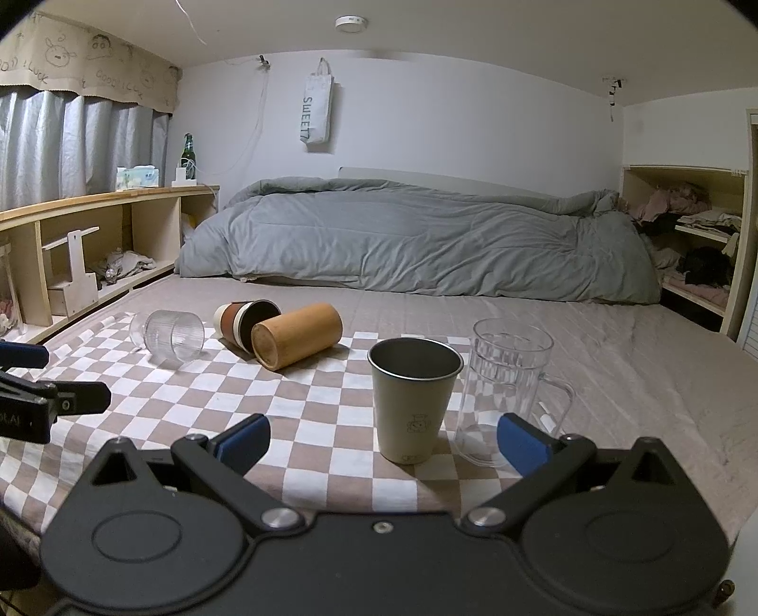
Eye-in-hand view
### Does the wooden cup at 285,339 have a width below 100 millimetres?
Yes.

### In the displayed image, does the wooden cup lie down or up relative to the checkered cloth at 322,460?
Up.

